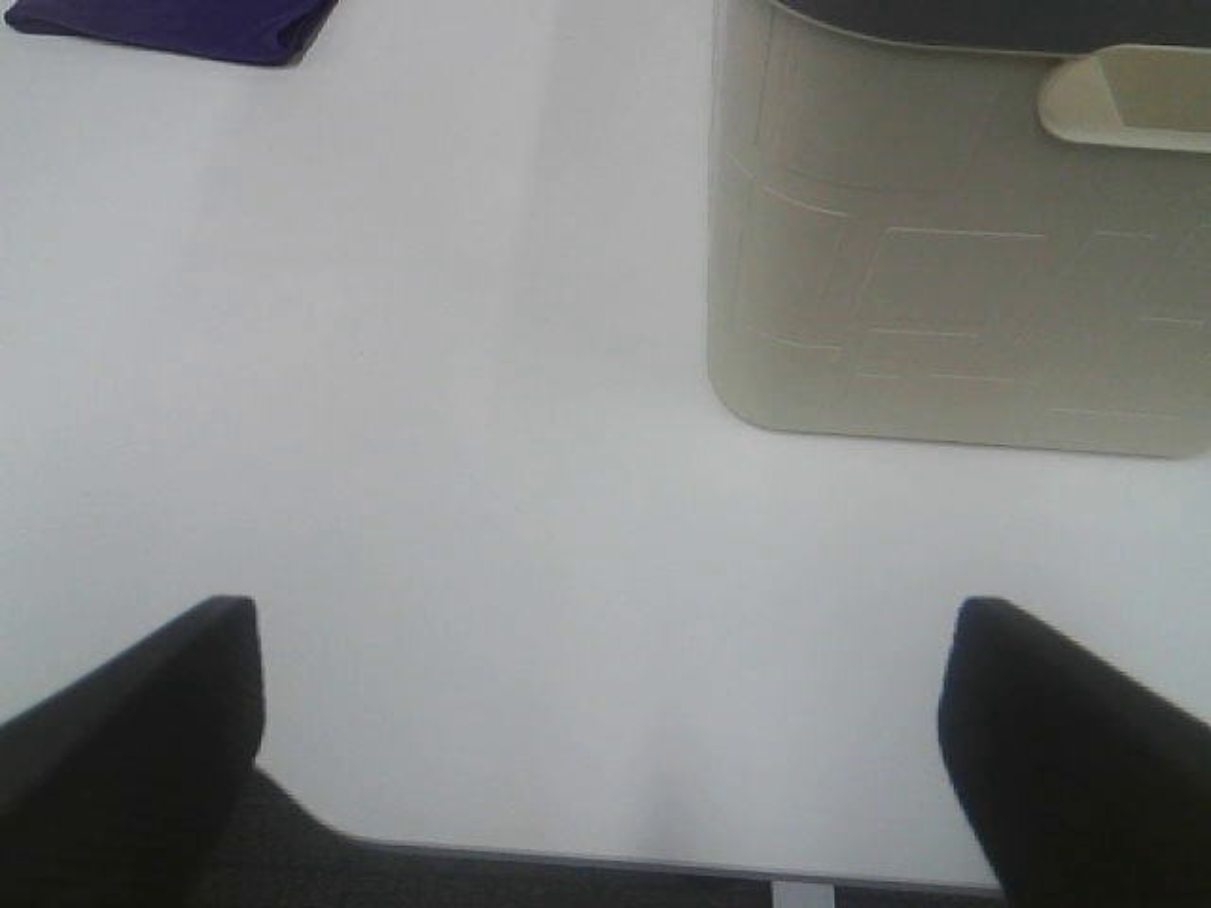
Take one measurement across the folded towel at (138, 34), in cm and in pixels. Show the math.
Real span ~ 15.1 cm
Edges: (42, 34), (316, 34)
Apparent span = 316 - 42 = 274 px
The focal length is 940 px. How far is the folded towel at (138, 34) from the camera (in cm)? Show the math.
Depth = focal length * real span / apparent span = 940 * 15.1 / 274 = 51.8 cm
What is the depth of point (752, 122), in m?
0.269
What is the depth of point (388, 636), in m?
0.342
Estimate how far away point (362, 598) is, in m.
0.350
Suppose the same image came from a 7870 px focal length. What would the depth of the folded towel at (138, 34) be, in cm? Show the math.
Depth = focal length * real span / apparent span = 7870 * 15.1 / 274 = 433.7 cm
